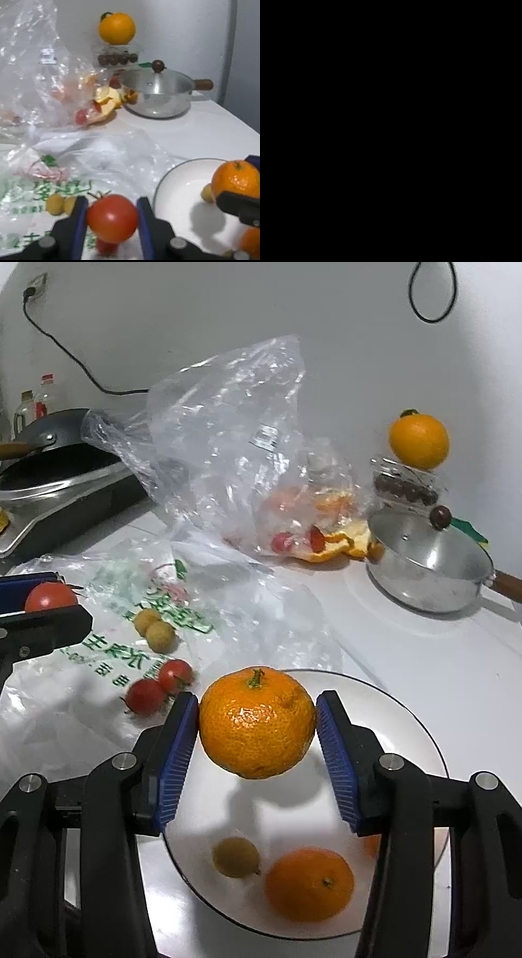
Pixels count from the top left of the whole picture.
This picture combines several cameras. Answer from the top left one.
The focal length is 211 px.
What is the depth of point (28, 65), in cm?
30.7
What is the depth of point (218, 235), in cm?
20.8
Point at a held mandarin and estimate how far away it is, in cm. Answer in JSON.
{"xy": [236, 179], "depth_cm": 13.0}
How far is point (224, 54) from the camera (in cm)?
75.0
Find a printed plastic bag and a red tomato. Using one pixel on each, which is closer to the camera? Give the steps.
Printed plastic bag: at (30, 190), depth: about 27.6 cm
Red tomato: at (112, 218), depth: about 10.2 cm
Depths: 10.2 < 27.6
Closer to the camera: red tomato
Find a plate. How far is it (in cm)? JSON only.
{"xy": [178, 176], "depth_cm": 25.8}
